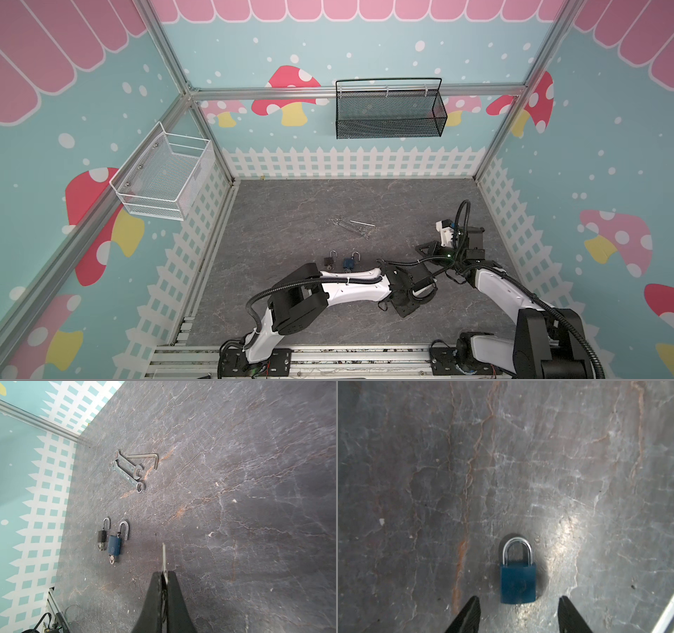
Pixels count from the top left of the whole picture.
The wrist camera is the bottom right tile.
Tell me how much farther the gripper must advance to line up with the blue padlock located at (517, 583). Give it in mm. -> 14 millimetres from the fingertips.
